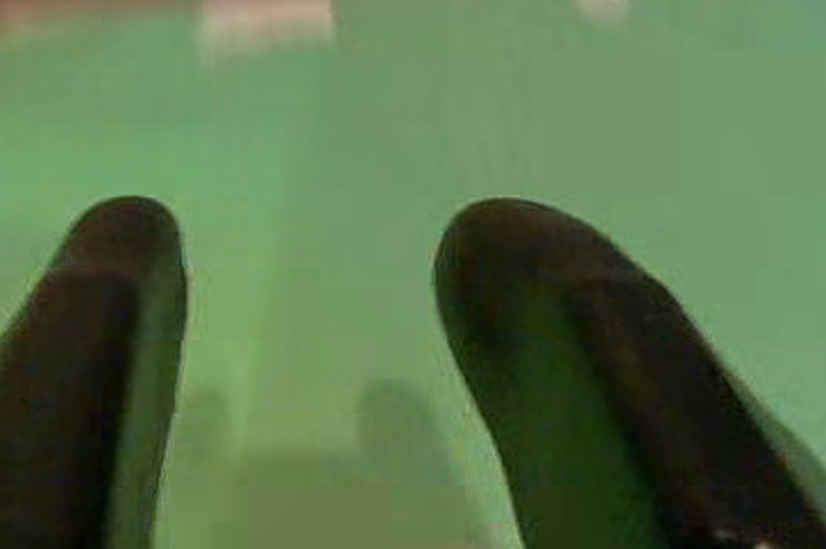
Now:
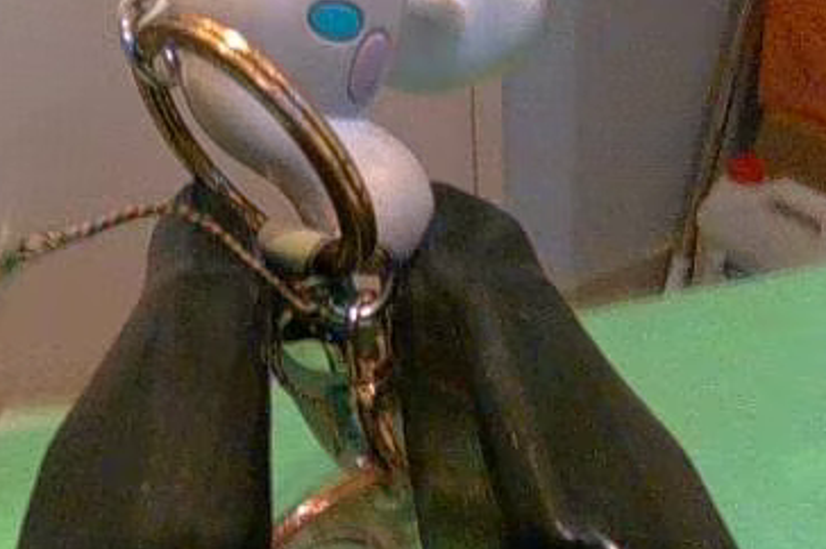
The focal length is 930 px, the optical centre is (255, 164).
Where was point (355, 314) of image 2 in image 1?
moved
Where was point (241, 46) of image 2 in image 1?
moved
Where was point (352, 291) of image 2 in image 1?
moved
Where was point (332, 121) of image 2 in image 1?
moved
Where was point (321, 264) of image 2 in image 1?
moved
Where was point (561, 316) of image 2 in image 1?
on the gripper
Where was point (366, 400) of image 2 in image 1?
on the gripper
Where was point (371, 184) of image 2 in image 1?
moved
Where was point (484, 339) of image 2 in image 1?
on the gripper
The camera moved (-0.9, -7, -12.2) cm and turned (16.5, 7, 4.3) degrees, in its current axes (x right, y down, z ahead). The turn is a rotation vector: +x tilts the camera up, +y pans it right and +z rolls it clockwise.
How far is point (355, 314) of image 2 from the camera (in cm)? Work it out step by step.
In image 1: it moved, so can't triangulate
Estimated depth ~ 8.4 cm
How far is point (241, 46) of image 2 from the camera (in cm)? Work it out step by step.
In image 1: it moved, so can't triangulate
Estimated depth ~ 8.4 cm
